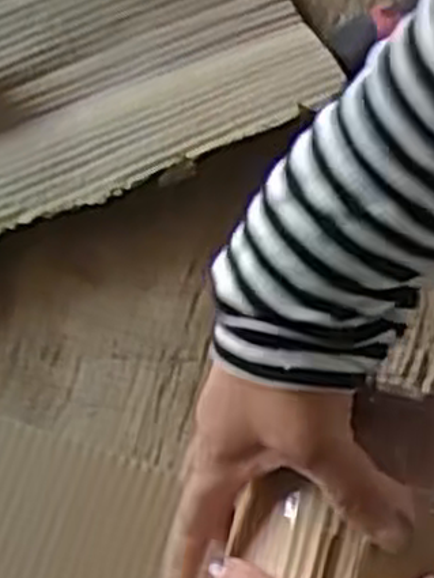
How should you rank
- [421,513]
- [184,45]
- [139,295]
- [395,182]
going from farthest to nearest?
1. [184,45]
2. [139,295]
3. [421,513]
4. [395,182]

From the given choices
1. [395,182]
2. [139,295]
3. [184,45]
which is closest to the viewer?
[395,182]

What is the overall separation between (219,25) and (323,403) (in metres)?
0.328

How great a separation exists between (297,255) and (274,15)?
0.311 meters

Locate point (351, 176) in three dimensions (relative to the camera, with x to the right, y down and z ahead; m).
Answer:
(0.046, -0.037, 0.347)

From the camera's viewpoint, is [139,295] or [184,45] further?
[184,45]

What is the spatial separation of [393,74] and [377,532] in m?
0.170

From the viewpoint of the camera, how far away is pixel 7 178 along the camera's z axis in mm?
588

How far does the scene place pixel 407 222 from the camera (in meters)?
0.346

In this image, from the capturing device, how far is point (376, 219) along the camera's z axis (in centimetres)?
34.7

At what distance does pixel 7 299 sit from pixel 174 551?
0.680 feet

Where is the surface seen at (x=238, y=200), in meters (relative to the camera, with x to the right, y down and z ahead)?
(0.013, -0.048, 0.578)

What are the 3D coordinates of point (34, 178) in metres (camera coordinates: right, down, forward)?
(-0.101, -0.060, 0.585)

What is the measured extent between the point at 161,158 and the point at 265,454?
23.5 centimetres

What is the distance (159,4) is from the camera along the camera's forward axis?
0.649m

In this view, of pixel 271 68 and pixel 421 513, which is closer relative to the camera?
pixel 421 513

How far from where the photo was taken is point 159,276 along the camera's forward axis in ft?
1.883

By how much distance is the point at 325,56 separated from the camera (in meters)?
0.599

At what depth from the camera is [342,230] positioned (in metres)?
0.353

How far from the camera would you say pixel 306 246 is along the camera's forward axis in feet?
1.182

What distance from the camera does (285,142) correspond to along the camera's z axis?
1.903 feet

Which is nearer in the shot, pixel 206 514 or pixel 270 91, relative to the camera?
pixel 206 514

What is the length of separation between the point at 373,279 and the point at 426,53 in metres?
0.077
